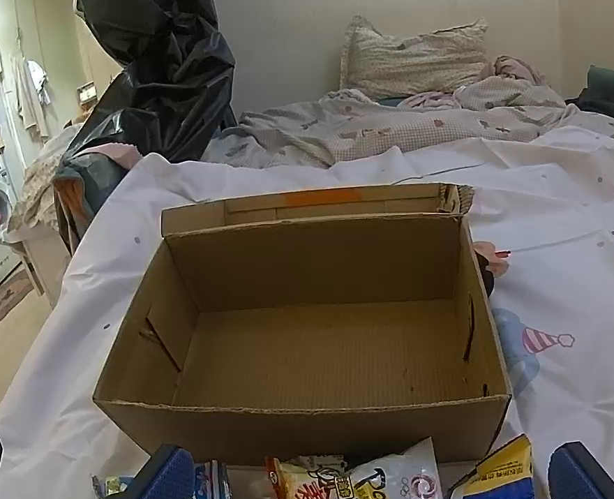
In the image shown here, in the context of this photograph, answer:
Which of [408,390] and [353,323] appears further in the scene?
[353,323]

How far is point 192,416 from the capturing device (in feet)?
0.83

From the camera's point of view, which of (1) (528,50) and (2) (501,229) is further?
(1) (528,50)

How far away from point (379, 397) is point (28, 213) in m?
0.95

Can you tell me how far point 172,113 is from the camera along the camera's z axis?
3.012 ft

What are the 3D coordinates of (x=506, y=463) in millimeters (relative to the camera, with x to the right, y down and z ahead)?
(114, 122, 207)

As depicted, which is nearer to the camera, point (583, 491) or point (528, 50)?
point (583, 491)

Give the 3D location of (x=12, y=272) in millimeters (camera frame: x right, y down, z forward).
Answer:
(-2031, 53, 2450)

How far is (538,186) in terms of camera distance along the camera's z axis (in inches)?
25.48

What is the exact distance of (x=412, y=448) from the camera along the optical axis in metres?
0.24

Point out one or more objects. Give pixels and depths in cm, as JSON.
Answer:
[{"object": "cardboard box", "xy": [313, 343], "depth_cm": 39.7}]

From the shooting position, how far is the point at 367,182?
87.2 centimetres

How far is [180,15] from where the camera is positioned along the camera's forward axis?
1043mm

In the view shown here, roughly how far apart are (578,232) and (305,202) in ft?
1.19

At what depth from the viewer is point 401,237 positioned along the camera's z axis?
37.0cm

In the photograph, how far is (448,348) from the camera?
364mm

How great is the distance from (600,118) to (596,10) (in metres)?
0.74

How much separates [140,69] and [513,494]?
116.6 cm
